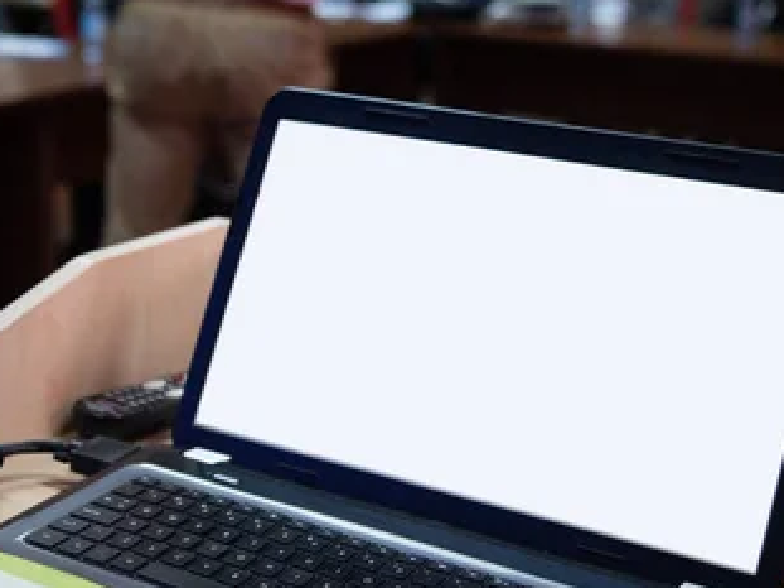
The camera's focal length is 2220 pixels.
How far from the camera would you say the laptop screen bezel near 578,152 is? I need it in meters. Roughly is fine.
1.42
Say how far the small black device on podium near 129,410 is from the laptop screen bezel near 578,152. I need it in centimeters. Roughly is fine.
39
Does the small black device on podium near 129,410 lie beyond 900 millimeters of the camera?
Yes.
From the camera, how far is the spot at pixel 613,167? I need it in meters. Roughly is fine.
1.41
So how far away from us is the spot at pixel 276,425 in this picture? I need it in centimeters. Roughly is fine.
149
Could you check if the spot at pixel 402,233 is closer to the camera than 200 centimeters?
Yes.
